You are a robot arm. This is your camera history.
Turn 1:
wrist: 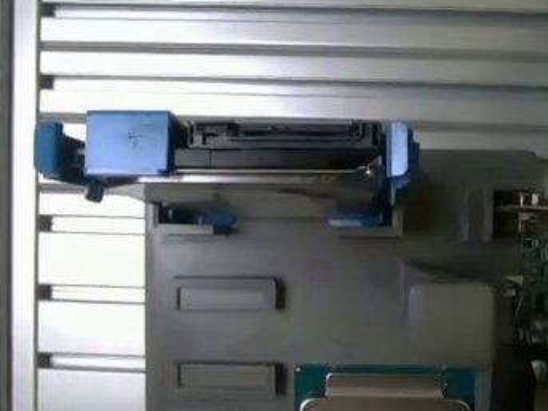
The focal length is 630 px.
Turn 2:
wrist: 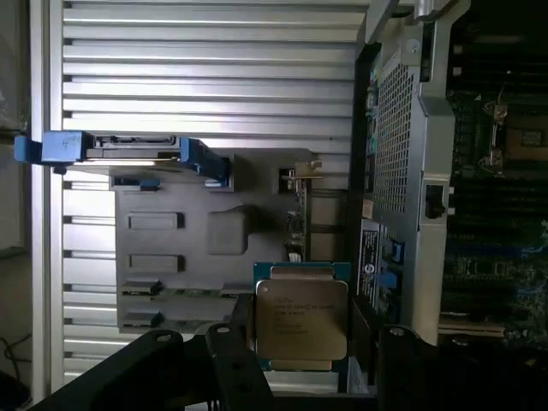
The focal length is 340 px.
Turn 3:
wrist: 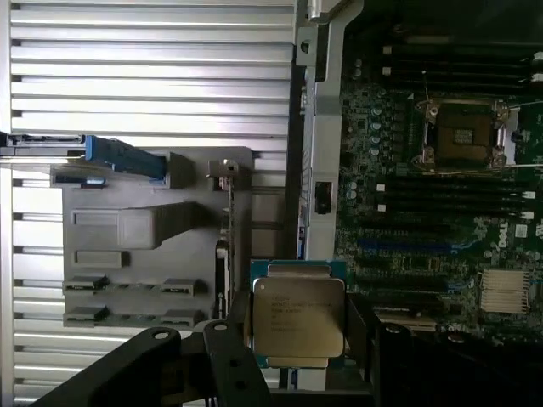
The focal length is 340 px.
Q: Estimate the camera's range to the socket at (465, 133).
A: 13.6 inches
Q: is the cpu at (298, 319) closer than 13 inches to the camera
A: yes
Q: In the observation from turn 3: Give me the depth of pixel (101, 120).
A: 14.9 inches
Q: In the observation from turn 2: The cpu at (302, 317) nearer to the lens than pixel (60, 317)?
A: yes
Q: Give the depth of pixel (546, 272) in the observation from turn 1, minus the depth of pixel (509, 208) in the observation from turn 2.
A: -2.8 inches
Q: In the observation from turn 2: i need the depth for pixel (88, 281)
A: 15.1 inches
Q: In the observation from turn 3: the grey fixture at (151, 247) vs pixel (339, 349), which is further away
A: the grey fixture at (151, 247)
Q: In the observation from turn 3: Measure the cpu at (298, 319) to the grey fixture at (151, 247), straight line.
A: 5.3 inches
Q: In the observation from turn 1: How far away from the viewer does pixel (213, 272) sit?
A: 13.7 inches
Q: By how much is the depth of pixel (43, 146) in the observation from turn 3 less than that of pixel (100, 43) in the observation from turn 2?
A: 5.8 inches
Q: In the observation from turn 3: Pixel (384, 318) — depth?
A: 14.0 inches
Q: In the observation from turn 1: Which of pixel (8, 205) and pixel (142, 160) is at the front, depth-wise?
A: pixel (142, 160)
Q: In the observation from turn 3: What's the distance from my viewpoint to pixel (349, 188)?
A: 13.7 inches
